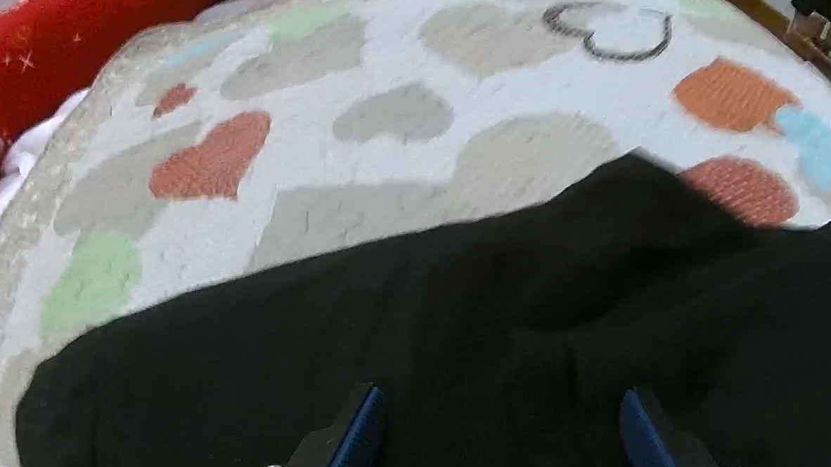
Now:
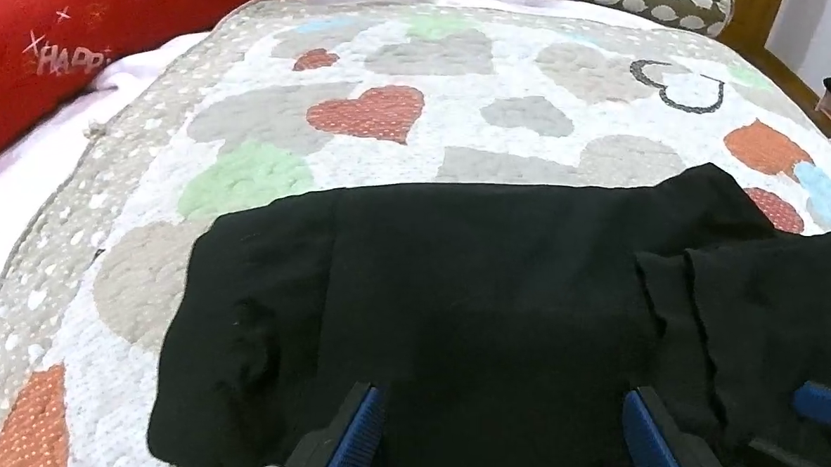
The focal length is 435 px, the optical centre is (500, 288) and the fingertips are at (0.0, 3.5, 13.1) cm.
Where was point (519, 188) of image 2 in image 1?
[344, 255]
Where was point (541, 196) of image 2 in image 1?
[372, 259]
